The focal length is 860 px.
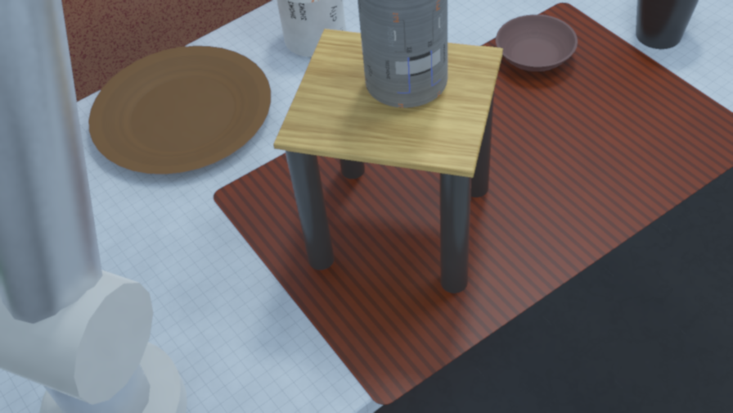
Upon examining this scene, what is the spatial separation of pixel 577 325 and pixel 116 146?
1.006 metres

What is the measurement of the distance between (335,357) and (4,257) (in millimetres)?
351

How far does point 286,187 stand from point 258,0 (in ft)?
1.462

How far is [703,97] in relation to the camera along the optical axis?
105.9cm

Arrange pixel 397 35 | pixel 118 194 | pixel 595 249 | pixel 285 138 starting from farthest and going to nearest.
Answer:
pixel 118 194, pixel 595 249, pixel 285 138, pixel 397 35

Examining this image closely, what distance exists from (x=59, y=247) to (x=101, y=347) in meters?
0.095

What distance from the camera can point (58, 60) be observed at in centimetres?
56.8

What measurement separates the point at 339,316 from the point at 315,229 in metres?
0.095

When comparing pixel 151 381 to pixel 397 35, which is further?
pixel 151 381

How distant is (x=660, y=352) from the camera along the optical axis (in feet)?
5.363

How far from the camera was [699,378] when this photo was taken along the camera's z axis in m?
1.594

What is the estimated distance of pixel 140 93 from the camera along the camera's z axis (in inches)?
44.53

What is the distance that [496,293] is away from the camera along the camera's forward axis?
89.8 cm

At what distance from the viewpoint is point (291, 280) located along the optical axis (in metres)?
0.927

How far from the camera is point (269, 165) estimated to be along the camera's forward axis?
103.9 cm

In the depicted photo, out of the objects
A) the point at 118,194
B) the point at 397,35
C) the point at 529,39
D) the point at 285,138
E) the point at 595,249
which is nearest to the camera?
the point at 397,35

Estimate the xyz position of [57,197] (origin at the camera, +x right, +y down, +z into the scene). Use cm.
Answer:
(-22.0, -0.7, 60.9)

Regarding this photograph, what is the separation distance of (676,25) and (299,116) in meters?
0.555

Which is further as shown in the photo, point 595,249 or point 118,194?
point 118,194

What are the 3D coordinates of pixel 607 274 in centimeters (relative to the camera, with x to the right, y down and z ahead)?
(49.4, 13.9, 175.7)

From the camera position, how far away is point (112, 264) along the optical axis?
96.0cm

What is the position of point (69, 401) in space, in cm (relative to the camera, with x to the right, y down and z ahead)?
(-25.6, 16.7, 73.7)

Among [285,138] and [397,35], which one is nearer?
[397,35]
